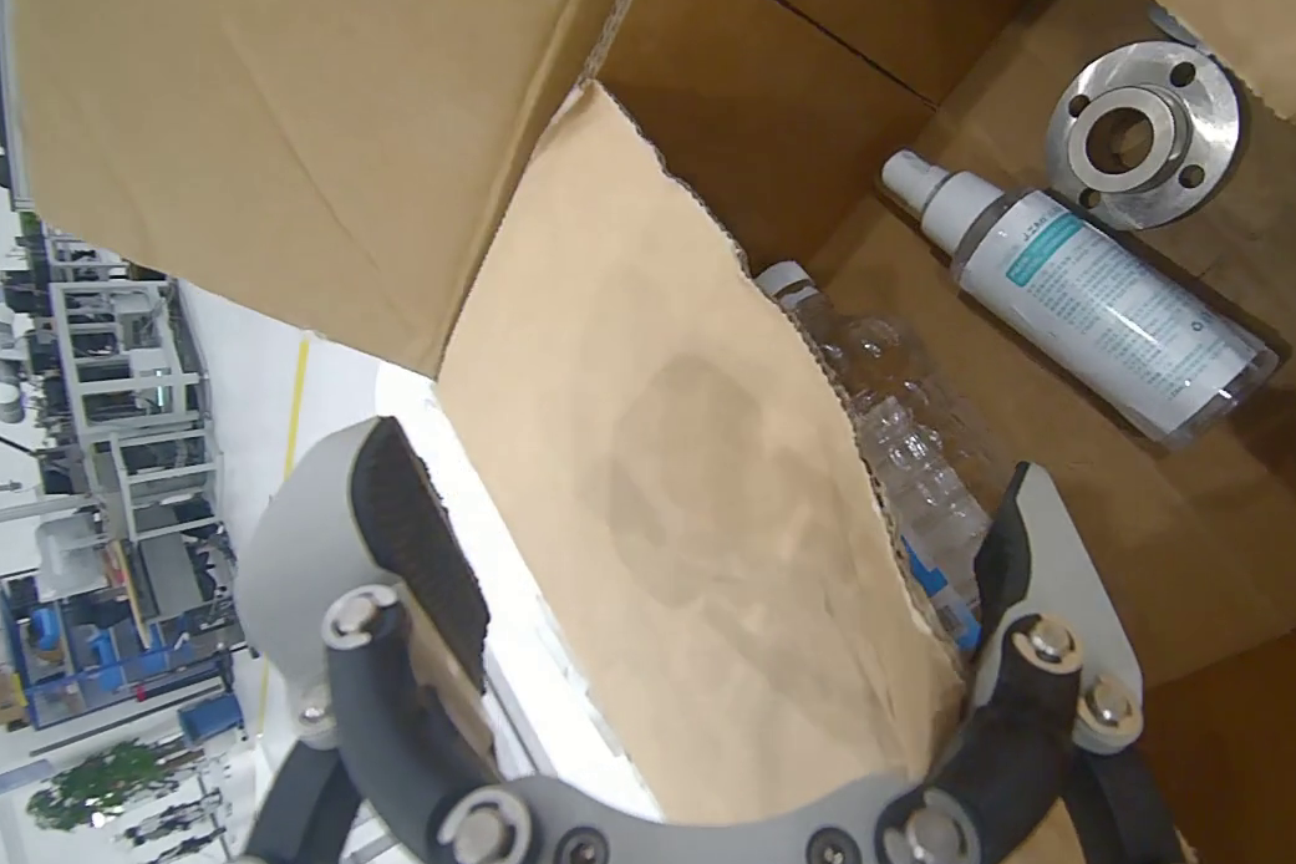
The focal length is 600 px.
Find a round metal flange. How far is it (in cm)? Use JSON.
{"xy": [1142, 130], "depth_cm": 18.7}
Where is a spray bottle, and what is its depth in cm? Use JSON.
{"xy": [1098, 310], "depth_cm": 17.8}
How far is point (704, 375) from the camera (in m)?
0.123
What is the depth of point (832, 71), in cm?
18.4
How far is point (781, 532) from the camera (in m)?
0.113
